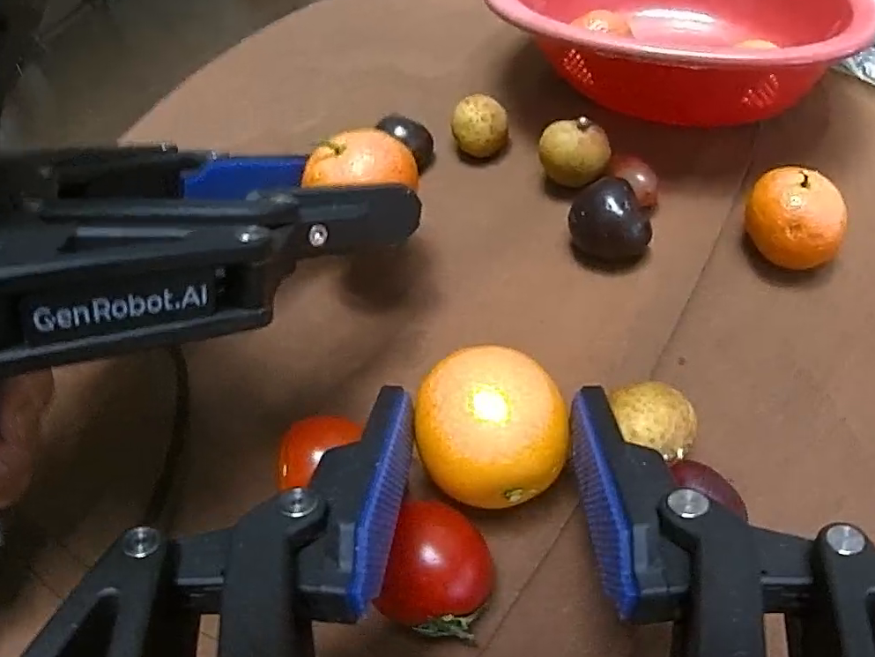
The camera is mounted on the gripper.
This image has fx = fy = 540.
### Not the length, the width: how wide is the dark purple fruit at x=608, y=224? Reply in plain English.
The breadth of the dark purple fruit at x=608, y=224 is about 2.6cm.

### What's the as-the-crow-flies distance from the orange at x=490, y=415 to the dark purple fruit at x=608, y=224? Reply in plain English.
The 3D distance between the orange at x=490, y=415 and the dark purple fruit at x=608, y=224 comes to 8.3cm.

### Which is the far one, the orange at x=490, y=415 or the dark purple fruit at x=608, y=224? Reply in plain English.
Given the orange at x=490, y=415 and the dark purple fruit at x=608, y=224, the farther one from the lens is the dark purple fruit.

